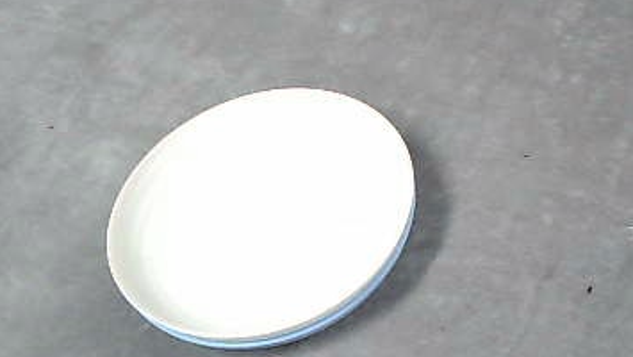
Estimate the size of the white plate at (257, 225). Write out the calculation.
Actual span ≈ 19.8 cm
Edge pixels: (110, 270), (412, 170)
Span in pixels = sqrt((412 - 110)^2 + (270 - 170)^2) = 318 px
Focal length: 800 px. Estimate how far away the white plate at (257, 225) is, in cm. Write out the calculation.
Depth = focal length * actual span / span in pixels = 800 * 19.8 / 318 = 49.8 cm
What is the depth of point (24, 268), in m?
0.566
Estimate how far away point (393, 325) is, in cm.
47.2
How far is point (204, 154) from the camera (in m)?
0.566
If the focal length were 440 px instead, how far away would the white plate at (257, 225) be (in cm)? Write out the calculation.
Depth = focal length * actual span / span in pixels = 440 * 19.8 / 318 = 27.4 cm
